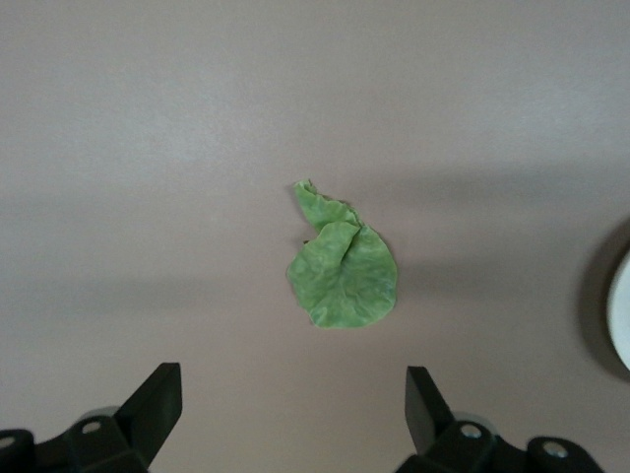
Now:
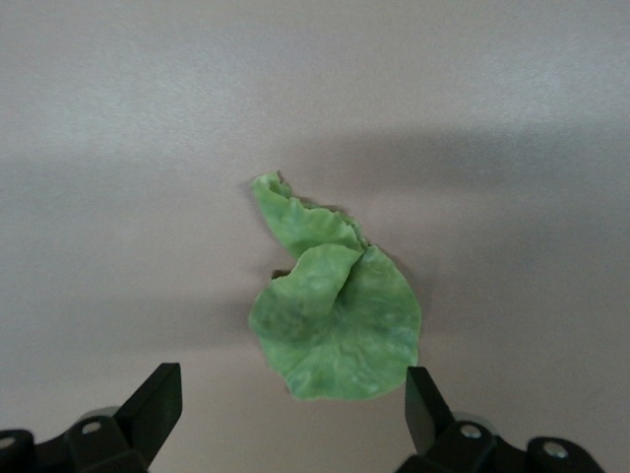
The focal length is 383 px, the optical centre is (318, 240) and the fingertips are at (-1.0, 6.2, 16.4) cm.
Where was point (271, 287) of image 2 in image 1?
[303, 250]
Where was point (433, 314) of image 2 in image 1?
[405, 271]
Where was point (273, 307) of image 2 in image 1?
[303, 264]
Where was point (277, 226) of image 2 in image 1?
[308, 212]
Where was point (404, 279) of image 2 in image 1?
[385, 246]
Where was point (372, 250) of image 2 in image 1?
[365, 228]
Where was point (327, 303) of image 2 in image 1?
[338, 258]
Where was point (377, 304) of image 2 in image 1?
[368, 262]
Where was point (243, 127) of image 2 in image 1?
[289, 153]
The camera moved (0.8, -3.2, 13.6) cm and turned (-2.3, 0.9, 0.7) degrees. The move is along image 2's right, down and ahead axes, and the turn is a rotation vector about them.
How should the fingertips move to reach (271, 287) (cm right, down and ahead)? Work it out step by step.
Same point in image 1: (303, 250)
Lens distortion: small
With the camera's turn undone = (303, 250) rotated by (2.3, -0.9, -0.7) degrees = (297, 235)
Disparity in y = 235 - 287 = -52 px
Pixels from centre = 235 - 240 = -5 px
Depth = (focal length * move down - pixels from centre * move ahead) / disparity = (383 * (-3.2) - (-5) * 13.6) / (-52) = (-1225.6 - (-68)) / (-52) = -1157.6 / (-52) = 22.3 cm
Right of the camera = (x - centre x) * depth / focal length = (271 - 318) * 22.3 / 383 = -2.7 cm
Down from the camera = (y - centre y) * depth / focal length = (287 - 240) * 22.3 / 383 = 2.7 cm
From the fingertips = (right, down, depth) - fingertips = (-2.7, 2.7, 22.3) - (-1.0, 6.2, 16.4) = (-1.7, -3.5, 5.9) cm
Between the fingers? no
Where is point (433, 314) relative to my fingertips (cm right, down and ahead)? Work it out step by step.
Same point in image 1: (405, 271)
Lens distortion: small
With the camera's turn undone = (405, 271) rotated by (2.3, -0.9, -0.7) degrees = (399, 254)
Disparity in y = 254 - 314 = -60 px
Pixels from centre = 254 - 240 = 14 px
Depth = (focal length * move down - pixels from centre * move ahead) / disparity = (383 * (-3.2) - 14 * 13.6) / (-60) = (-1225.6 - 190.4) / (-60) = -1416 / (-60) = 23.6 cm
Right of the camera = (x - centre x) * depth / focal length = (433 - 318) * 23.6 / 383 = 7.1 cm
Down from the camera = (y - centre y) * depth / focal length = (314 - 240) * 23.6 / 383 = 4.6 cm
From the fingertips = (right, down, depth) - fingertips = (7.1, 4.6, 23.6) - (-1.0, 6.2, 16.4) = (8.1, -1.6, 7.2) cm
Between the fingers? no
